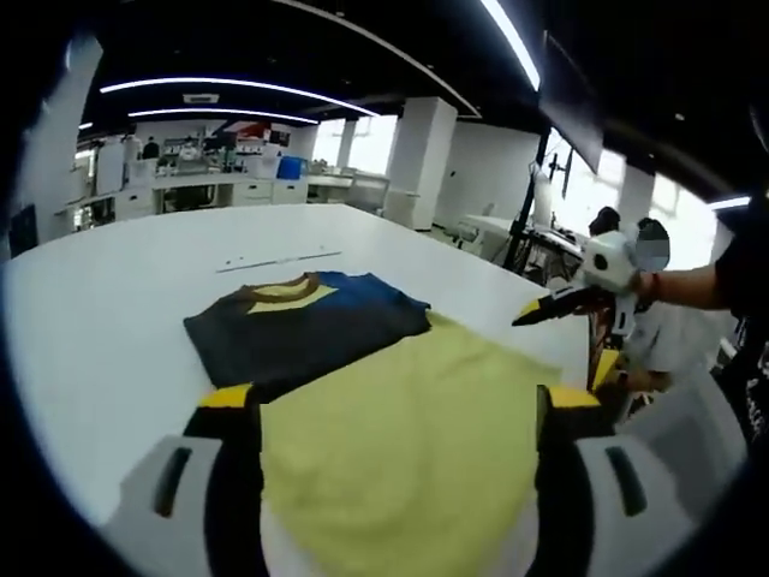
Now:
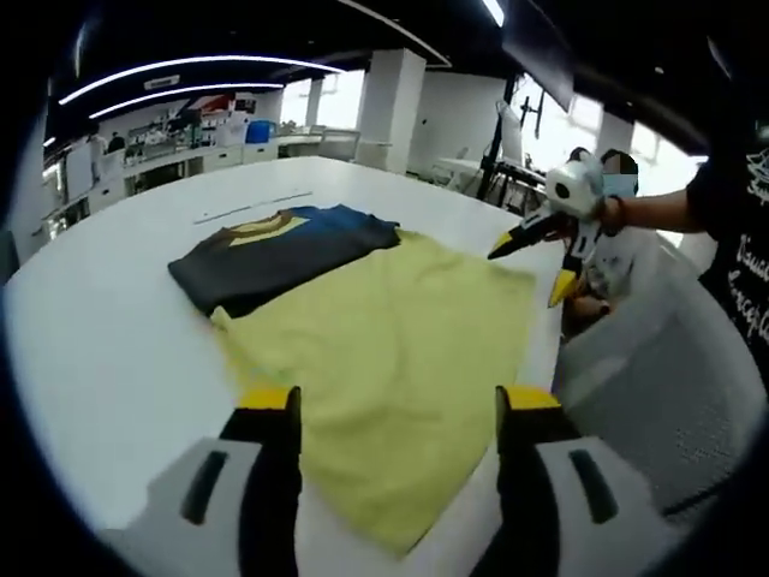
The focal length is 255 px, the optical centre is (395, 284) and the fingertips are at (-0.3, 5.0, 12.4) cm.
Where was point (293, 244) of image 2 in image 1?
[318, 321]
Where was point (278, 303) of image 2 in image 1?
[299, 395]
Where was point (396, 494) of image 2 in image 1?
out of view
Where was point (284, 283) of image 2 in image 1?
[306, 371]
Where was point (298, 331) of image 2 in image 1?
[318, 431]
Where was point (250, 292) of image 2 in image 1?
[269, 378]
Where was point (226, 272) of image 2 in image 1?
[245, 346]
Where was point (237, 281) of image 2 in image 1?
[256, 361]
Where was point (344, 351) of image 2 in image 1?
[366, 459]
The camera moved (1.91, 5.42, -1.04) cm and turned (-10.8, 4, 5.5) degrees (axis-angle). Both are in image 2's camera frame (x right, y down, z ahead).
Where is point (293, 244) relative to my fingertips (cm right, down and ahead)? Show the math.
Match in image 1: (318, 321)
Lens distortion: too large to triangulate
Estimated depth ≈ 32.8 cm
Right of the camera ≈ -14.0 cm
Down from the camera ≈ -5.5 cm
From the fingertips = (right, down, depth) - fingertips = (-14.0, -5.5, 32.8) - (-0.3, 5.0, 12.4) = (-13.7, -10.5, 20.4) cm
Between the fingers? no
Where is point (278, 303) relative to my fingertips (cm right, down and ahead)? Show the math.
Match in image 1: (299, 395)
Lens distortion: too large to triangulate
Estimated depth ≈ 23.3 cm
Right of the camera ≈ -11.7 cm
Down from the camera ≈ 1.9 cm
From the fingertips = (right, down, depth) - fingertips = (-11.7, 1.9, 23.3) - (-0.3, 5.0, 12.4) = (-11.4, -3.1, 10.9) cm
Between the fingers? no
